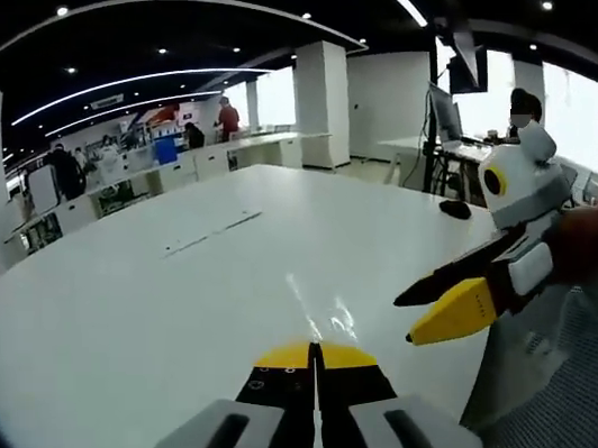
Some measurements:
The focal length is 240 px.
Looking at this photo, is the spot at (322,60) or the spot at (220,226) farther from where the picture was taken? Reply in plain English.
Of the spot at (322,60) and the spot at (220,226), the more distant from the viewpoint is the spot at (322,60).
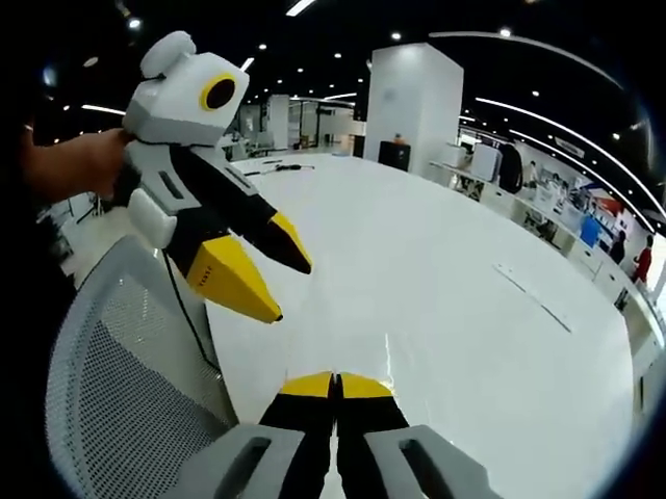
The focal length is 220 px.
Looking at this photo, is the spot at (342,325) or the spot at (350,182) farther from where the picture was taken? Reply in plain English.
Of the spot at (342,325) and the spot at (350,182), the more distant from the viewpoint is the spot at (350,182).
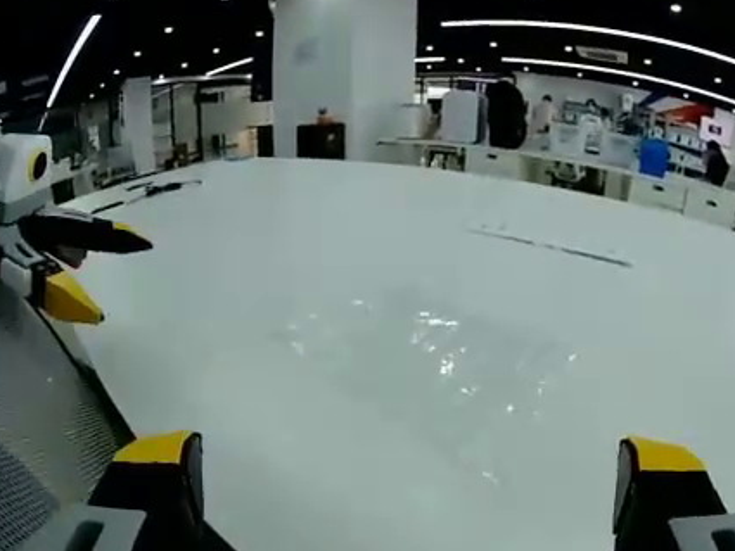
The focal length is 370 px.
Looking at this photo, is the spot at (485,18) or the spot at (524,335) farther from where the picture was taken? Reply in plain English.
Of the spot at (485,18) and the spot at (524,335), the more distant from the viewpoint is the spot at (485,18).
